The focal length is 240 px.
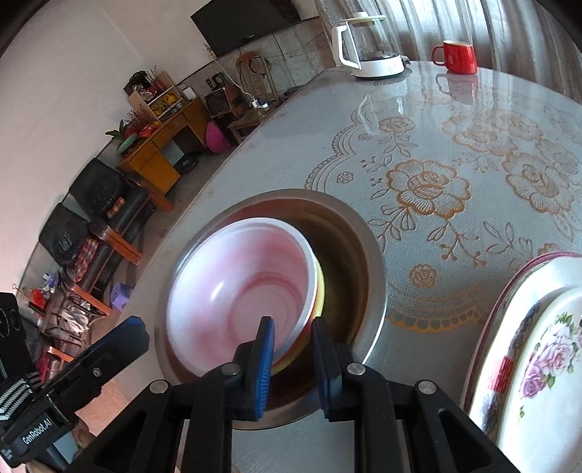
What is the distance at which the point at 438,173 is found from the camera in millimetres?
205

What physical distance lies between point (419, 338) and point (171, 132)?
9.110 feet

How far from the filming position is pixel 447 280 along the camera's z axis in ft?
0.466

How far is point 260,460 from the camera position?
109 millimetres

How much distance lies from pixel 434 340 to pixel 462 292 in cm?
4.1

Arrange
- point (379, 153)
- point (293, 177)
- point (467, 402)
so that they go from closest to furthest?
point (467, 402) → point (379, 153) → point (293, 177)

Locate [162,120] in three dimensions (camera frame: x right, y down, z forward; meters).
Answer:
(-1.483, -1.390, 2.231)

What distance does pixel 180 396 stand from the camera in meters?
0.061

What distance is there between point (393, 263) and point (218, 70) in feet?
8.413

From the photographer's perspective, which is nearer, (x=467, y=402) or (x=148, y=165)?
(x=467, y=402)

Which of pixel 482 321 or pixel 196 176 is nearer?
pixel 482 321

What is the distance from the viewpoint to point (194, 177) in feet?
7.900

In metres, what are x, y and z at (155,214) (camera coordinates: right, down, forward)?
(-1.523, -0.282, 2.353)

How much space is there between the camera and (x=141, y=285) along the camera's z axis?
0.938ft

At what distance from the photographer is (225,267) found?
0.167 meters

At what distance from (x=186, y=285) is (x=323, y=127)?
1.024ft

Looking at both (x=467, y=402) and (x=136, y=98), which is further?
(x=136, y=98)

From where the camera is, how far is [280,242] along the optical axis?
14.7cm

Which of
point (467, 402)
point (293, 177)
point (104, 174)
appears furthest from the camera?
point (104, 174)

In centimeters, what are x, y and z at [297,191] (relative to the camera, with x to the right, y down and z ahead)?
(0.5, -3.4, 17.7)

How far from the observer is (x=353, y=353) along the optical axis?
96 millimetres

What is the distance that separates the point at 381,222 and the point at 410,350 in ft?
0.363

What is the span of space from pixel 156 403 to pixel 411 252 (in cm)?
18.5
